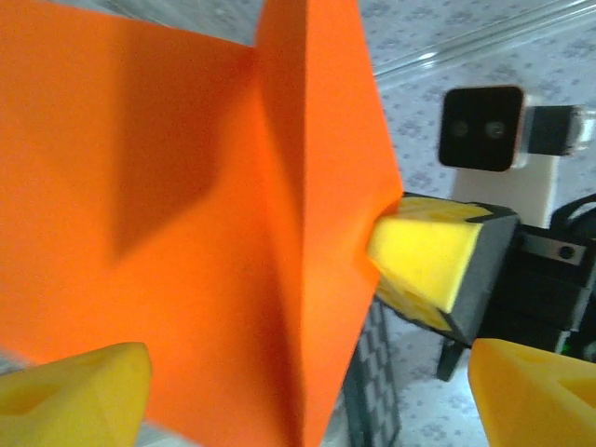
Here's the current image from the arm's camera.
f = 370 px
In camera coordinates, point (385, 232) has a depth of 13.1cm.
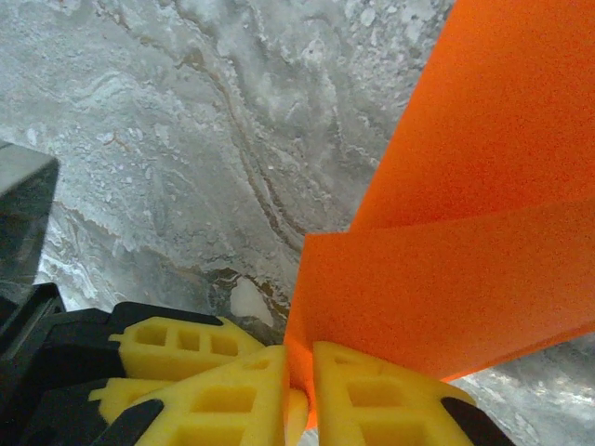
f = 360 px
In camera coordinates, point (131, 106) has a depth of 15.4cm.
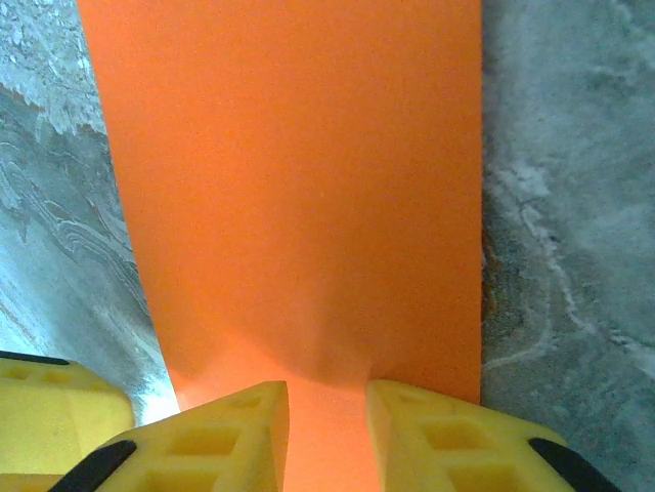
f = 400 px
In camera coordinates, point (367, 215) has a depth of 7.6cm.
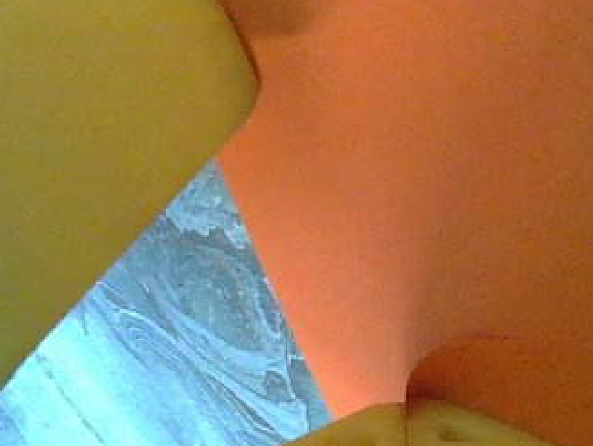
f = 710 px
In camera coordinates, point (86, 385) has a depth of 24.8cm.
